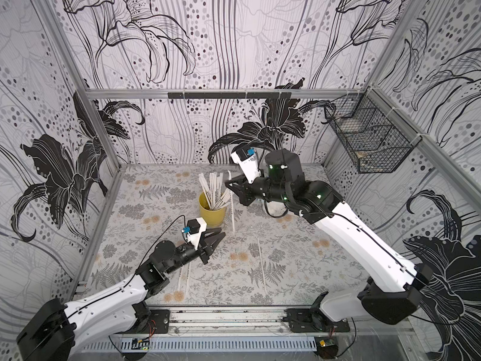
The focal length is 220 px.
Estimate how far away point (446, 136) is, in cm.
64.0
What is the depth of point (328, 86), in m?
0.942
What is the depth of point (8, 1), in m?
0.598
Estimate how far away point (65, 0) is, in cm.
70.9
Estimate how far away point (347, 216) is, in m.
0.436
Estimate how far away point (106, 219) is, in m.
1.033
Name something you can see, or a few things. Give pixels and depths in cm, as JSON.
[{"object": "black wire basket", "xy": [373, 132], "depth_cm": 91.1}, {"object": "horizontal aluminium back bar", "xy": [224, 93], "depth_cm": 95.1}, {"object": "white slotted cable duct", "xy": [275, 344], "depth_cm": 71.2}, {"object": "aluminium frame post", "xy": [46, 9], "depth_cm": 70.1}, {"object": "black hook rail", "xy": [170, 95], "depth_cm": 92.1}, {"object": "aluminium base rail", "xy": [181, 321], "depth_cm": 76.5}]
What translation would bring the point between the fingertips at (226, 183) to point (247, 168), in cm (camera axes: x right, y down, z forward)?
4.6, -3.6, -9.8
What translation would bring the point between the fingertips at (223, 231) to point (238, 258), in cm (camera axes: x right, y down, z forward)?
7.2, 15.3, 20.0
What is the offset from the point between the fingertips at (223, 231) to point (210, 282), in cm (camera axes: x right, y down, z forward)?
-4.2, 22.4, 14.5
